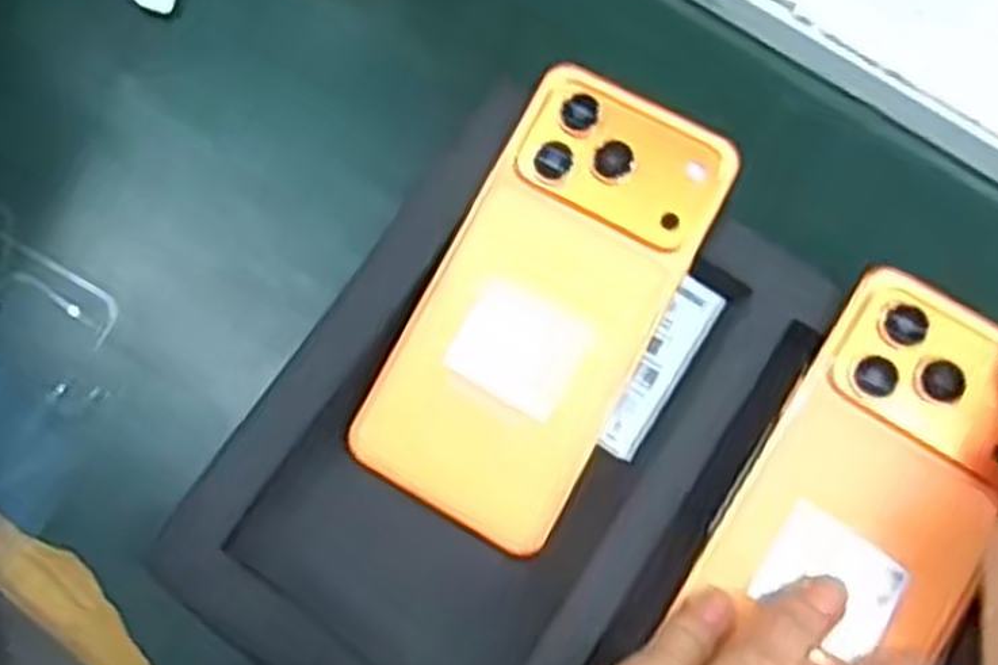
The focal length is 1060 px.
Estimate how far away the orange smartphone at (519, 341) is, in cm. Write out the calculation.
Edges: (653, 101), (435, 510)
Physical size across the line of sight ≈ 16.4 cm
Size in the image = √((653 - 435)² + (510 - 101)²) = 463 px
Depth = focal length × physical size / size in the image = 1060 × 16.4 / 463 = 37.5 cm
